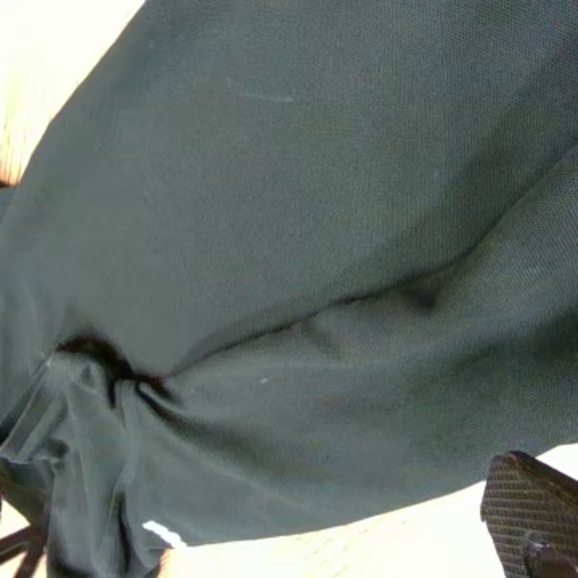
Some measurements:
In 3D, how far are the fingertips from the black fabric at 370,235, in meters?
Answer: about 0.14 meters
